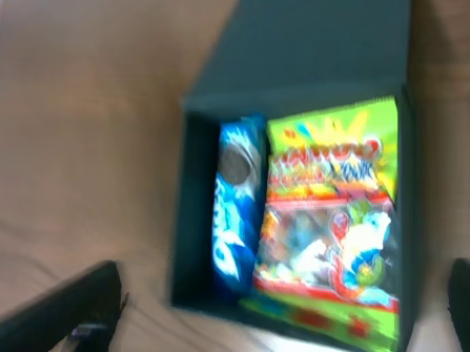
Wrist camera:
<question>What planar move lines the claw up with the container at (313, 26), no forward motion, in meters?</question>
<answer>0.029 m to the right, then 0.054 m up.</answer>
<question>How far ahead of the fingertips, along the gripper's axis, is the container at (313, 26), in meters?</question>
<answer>About 0.261 m.</answer>
